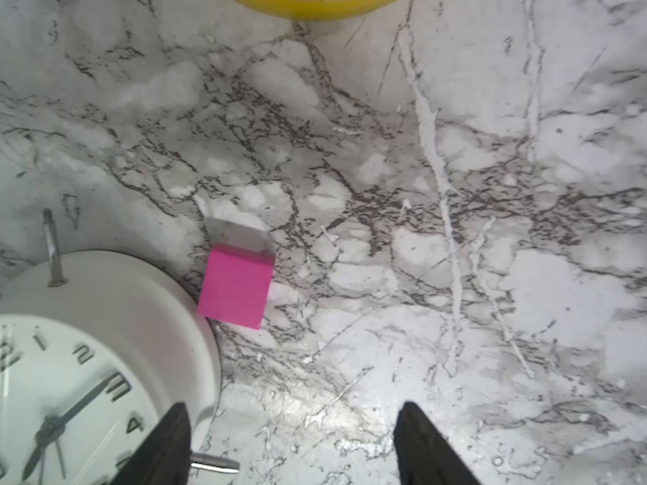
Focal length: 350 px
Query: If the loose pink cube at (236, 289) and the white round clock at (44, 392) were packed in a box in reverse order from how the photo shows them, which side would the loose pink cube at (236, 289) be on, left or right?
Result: left
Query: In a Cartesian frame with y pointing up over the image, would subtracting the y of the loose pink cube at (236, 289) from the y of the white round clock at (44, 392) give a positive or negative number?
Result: negative
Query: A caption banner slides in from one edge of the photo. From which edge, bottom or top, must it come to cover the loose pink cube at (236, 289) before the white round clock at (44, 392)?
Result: top
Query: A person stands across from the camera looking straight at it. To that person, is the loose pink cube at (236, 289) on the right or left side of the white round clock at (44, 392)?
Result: left
